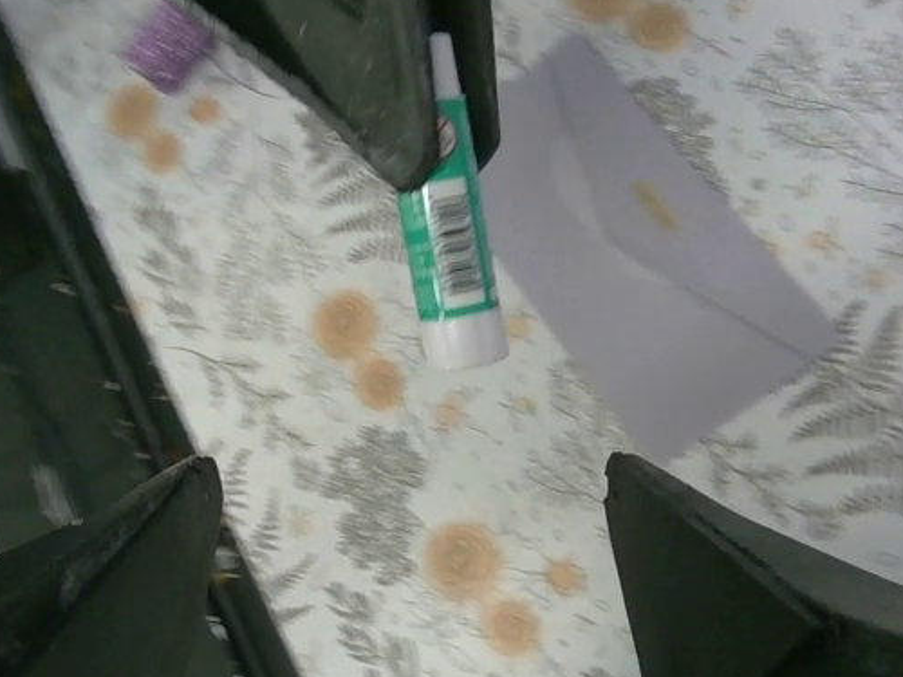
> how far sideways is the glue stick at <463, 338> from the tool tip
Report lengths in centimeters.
right: 1 cm
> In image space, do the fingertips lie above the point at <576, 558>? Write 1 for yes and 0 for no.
1
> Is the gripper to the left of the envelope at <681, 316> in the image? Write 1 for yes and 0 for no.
1
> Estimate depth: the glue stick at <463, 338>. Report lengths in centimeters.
17 cm
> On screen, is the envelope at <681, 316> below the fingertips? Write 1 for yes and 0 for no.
0
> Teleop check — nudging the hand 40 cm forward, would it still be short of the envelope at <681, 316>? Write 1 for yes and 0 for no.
0
